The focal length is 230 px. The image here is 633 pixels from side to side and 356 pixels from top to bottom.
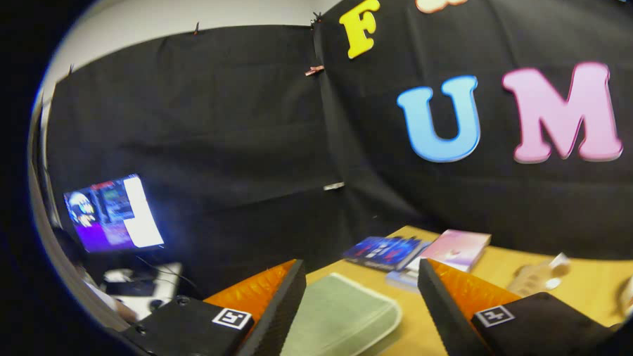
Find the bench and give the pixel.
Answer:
[585, 289]

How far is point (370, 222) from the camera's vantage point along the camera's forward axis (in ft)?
4.077

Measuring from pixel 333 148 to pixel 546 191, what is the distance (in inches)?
41.97

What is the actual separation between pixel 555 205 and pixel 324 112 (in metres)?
1.241

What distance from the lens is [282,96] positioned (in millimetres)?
1205

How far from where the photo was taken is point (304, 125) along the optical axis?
1249mm

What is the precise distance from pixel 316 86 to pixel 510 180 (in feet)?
3.825

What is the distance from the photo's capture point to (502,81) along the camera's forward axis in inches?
18.30

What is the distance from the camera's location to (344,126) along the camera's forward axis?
4.055ft

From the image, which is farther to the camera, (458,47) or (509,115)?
(458,47)

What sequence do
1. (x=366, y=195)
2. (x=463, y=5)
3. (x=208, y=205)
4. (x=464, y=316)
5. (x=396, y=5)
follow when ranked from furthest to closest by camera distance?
(x=366, y=195), (x=208, y=205), (x=396, y=5), (x=463, y=5), (x=464, y=316)

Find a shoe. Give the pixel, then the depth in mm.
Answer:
(539,273), 304 mm

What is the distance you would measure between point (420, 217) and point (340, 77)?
0.944 metres

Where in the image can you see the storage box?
(339, 328)

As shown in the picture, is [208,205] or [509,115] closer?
[509,115]

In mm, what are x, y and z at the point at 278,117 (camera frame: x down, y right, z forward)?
(-368, -217, 1196)

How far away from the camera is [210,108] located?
104.9 centimetres

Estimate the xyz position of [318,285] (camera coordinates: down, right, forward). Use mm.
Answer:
(283, -7, 482)

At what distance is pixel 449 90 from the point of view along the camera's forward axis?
0.642 metres

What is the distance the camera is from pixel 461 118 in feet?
2.102
